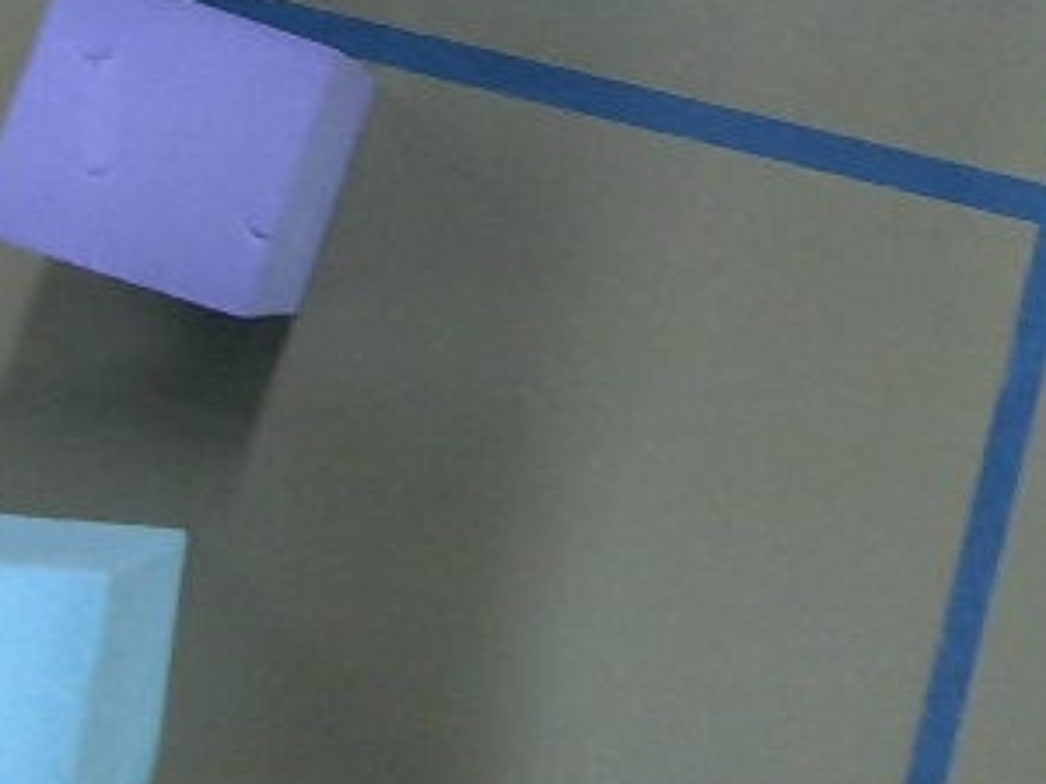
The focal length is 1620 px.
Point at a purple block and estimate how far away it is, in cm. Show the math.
Pixel: (176, 138)
Opposite edges: (17, 94), (333, 199)
Apparent size = sqrt((333 - 17)**2 + (199 - 94)**2) = 333 px
True size ~ 7.2 cm
Distance from the camera = focal length * true size / apparent size = 1620 * 7.2 / 333 = 35.0 cm
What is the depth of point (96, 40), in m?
0.344
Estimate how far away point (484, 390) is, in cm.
40.0
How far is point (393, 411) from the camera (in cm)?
39.9
